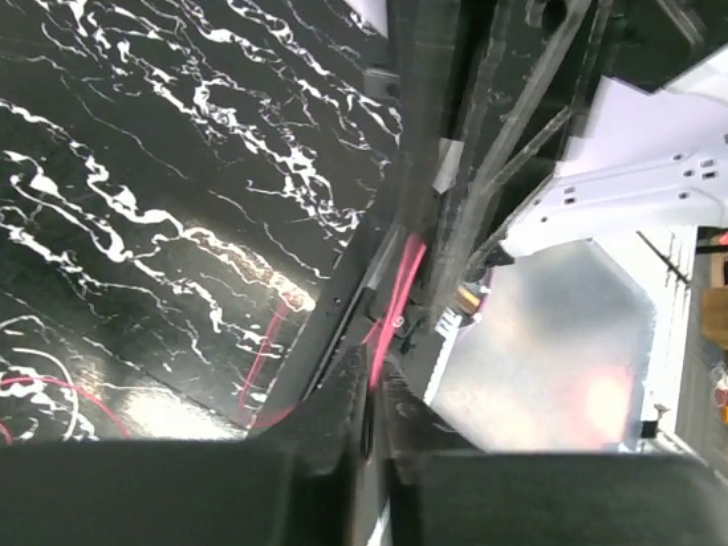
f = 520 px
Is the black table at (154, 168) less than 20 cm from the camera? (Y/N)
N.
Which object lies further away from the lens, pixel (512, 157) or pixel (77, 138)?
Pixel (77, 138).
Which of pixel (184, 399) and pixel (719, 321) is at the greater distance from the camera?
Pixel (719, 321).
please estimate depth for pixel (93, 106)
47.1 cm.
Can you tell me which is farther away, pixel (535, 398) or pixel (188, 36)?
Pixel (535, 398).
